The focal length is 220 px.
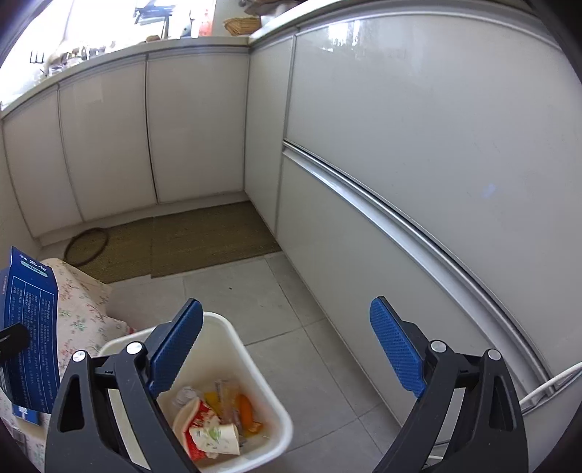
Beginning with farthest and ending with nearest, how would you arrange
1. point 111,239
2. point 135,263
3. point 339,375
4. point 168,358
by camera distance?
point 111,239 > point 135,263 > point 339,375 > point 168,358

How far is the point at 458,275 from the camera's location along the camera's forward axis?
0.20 metres

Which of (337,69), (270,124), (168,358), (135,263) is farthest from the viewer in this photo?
(135,263)

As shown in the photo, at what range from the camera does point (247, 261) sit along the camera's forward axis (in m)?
0.78

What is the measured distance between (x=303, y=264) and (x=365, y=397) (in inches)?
15.20

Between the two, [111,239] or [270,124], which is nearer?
[270,124]

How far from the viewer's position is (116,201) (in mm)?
758

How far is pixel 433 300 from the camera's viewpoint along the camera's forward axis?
0.793 feet

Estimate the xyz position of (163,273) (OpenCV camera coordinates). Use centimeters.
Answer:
(-42.2, 11.1, 68.4)

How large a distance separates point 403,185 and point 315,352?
0.46 metres

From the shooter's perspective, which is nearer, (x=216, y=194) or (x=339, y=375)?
(x=339, y=375)

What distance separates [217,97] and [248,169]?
13.13 inches

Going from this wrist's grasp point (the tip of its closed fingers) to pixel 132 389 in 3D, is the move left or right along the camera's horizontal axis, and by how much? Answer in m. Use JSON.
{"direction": "left", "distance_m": 0.047}

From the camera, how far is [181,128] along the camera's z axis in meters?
0.72

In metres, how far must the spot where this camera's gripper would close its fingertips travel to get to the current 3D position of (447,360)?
0.09

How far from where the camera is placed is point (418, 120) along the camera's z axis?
21.3cm

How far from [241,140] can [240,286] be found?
59.2 cm

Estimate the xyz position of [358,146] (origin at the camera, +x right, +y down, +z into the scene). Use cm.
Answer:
(11.5, -15.0, 32.2)

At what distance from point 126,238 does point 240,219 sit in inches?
20.67

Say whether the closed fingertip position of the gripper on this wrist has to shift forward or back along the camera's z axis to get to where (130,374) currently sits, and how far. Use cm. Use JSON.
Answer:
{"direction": "back", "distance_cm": 7.9}

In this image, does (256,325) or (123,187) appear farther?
(123,187)

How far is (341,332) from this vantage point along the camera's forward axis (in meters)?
0.47

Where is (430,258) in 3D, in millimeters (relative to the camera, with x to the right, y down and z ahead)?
(184, 23, 243)

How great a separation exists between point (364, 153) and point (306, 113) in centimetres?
19.9

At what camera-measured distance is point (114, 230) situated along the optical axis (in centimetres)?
82.1

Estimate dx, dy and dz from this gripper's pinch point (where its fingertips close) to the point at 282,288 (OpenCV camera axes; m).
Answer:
(-0.013, 0.112, 0.566)

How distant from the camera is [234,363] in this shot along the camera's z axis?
1.101 ft
